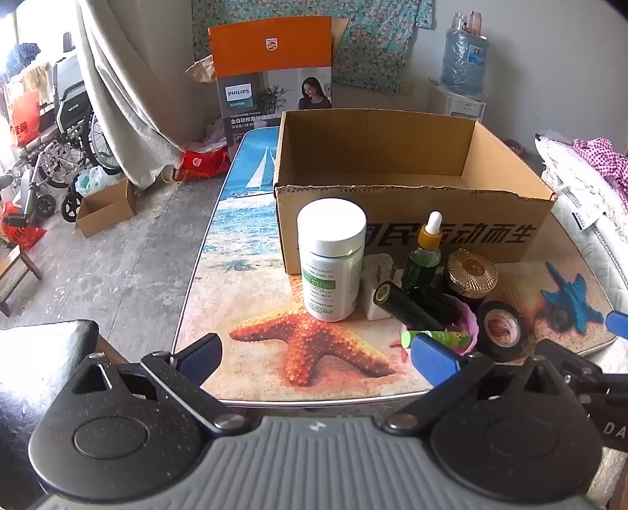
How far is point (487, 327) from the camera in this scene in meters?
0.259

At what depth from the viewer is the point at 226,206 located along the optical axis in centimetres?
41.9

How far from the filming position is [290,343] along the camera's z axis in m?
0.271

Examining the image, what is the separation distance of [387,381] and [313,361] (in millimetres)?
70

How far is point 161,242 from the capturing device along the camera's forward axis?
1.069m

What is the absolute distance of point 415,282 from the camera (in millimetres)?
285

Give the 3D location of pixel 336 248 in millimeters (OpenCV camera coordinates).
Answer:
(15, -14, 210)

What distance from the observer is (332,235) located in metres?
0.208

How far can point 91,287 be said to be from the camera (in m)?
0.916

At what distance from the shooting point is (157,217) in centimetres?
117.8

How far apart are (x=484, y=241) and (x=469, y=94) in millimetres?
1557

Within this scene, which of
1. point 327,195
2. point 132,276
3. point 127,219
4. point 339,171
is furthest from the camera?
point 127,219

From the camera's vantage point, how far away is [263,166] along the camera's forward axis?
49.6cm

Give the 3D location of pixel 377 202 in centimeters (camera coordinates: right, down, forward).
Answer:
(5.4, -5.8, 25.1)

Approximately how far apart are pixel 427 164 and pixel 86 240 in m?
1.469

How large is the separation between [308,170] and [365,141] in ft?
0.341

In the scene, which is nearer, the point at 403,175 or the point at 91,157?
the point at 403,175

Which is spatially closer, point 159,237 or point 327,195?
point 327,195

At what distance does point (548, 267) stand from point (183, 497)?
0.464 metres

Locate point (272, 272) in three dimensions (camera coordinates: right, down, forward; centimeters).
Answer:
(-4.9, 0.5, 33.1)

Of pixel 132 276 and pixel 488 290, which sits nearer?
pixel 488 290

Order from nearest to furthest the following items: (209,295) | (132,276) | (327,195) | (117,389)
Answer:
1. (117,389)
2. (327,195)
3. (209,295)
4. (132,276)

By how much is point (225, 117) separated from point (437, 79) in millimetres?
1320
